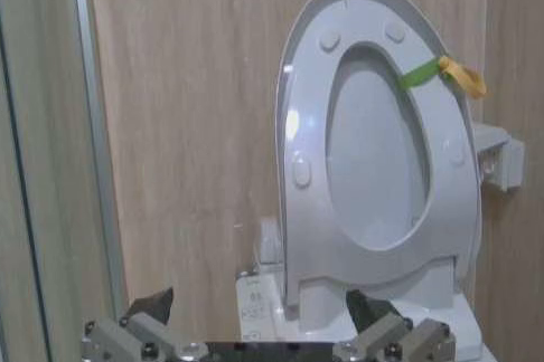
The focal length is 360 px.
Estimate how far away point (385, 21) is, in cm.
71.4
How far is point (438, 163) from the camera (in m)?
0.685
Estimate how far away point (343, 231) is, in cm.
68.3
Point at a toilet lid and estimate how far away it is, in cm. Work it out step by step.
Pixel: (378, 177)
Edges: (276, 144), (470, 131)
Size in pixels = sqrt((470 - 276)^2 + (144 - 131)^2) = 194 px
Physical size: about 37.1 cm
Depth = focal length * physical size / size in pixels = 360 * 37.1 / 194 = 68.8 cm
